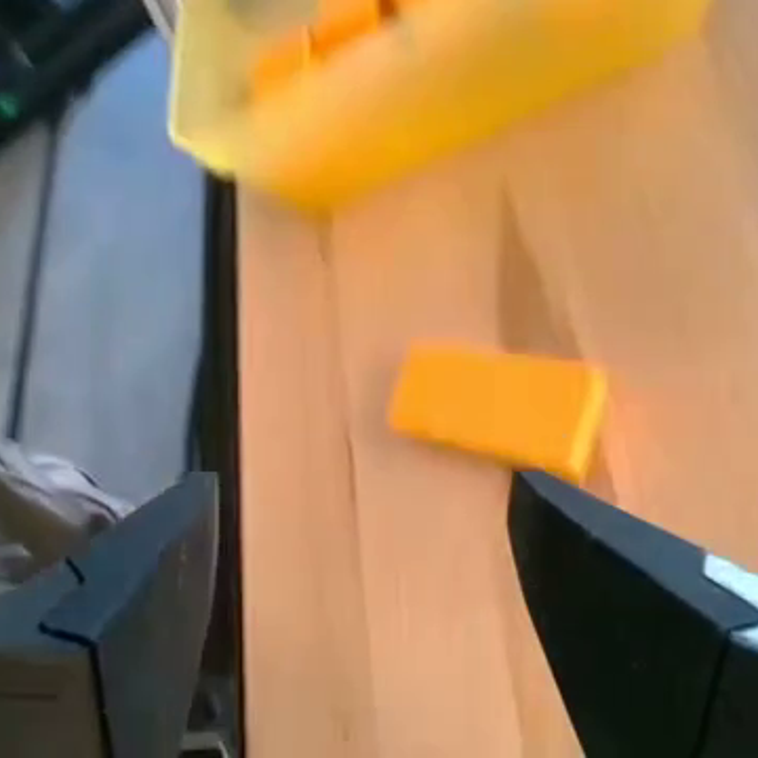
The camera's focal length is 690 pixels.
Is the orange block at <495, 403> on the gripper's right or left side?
right
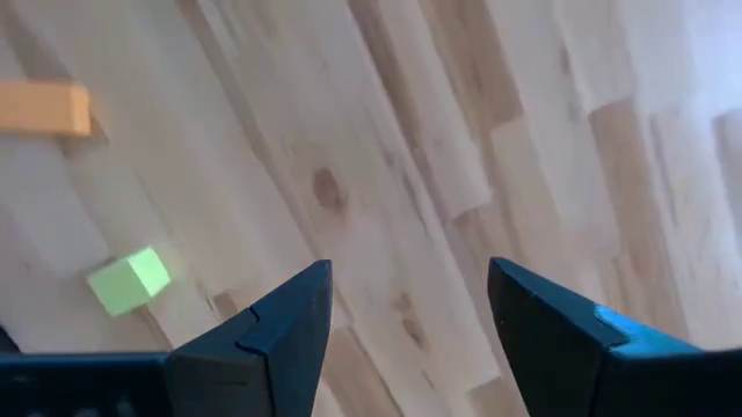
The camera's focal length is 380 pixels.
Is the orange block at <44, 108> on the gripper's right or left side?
left
